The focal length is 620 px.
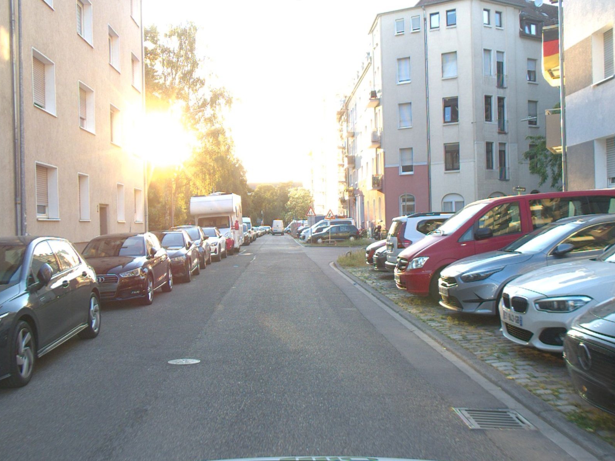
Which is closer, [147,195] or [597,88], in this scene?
[597,88]

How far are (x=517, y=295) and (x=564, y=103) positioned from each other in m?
13.8

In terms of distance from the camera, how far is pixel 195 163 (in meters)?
44.6

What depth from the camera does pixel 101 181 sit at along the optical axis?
23599 mm

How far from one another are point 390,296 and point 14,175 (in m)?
10.1

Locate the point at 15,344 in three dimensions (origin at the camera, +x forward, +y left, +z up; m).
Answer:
(5.87, 2.78, -1.04)

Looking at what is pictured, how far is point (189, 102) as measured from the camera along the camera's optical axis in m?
44.7

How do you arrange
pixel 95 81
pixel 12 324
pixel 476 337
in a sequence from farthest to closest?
1. pixel 95 81
2. pixel 476 337
3. pixel 12 324

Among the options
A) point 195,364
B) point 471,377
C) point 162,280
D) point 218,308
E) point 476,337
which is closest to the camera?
point 471,377

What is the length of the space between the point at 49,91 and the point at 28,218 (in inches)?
184

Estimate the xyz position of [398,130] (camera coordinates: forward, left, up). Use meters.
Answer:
(50.20, -7.33, 7.71)

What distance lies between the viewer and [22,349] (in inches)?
239

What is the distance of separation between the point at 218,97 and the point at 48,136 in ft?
91.9

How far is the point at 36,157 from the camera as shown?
17283mm

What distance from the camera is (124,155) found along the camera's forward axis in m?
27.3

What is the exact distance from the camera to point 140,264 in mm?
12042

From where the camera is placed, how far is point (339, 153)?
249 ft

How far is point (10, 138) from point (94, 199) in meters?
7.18

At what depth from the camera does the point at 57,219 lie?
61.9 feet

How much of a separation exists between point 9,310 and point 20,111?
12086 mm

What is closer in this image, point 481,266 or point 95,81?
point 481,266

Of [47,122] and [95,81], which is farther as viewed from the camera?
[95,81]

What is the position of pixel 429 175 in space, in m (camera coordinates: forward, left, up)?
(49.38, -9.65, 4.15)
